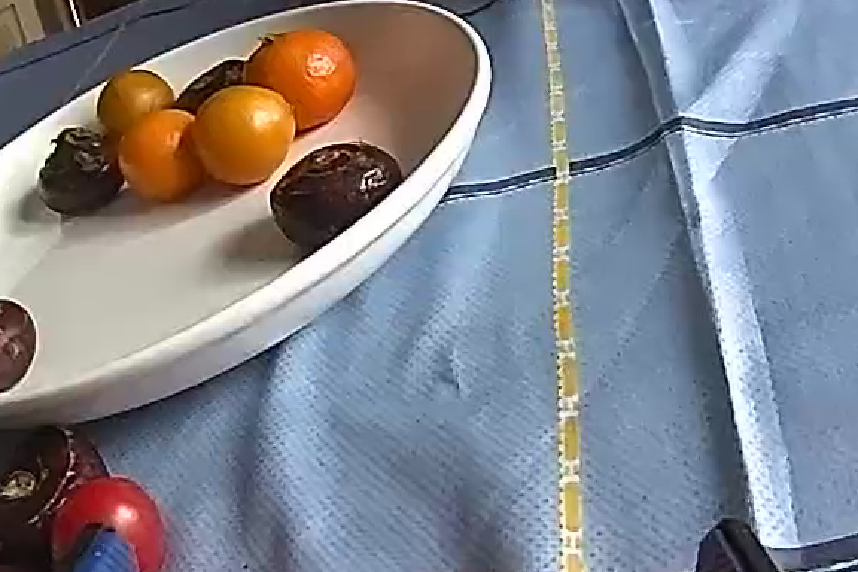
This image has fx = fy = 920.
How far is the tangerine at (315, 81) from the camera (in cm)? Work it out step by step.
True span ≈ 4.2 cm
Edges: (269, 38), (343, 107)
Span in pixels = sqrt((343 - 269)^2 + (107 - 38)^2) = 101 px
Distance from the camera = focal length * true span / span in pixels = 920 * 4.2 / 101 = 38.3 cm
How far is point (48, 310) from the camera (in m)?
0.33
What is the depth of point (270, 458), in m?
0.23
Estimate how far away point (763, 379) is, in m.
0.20
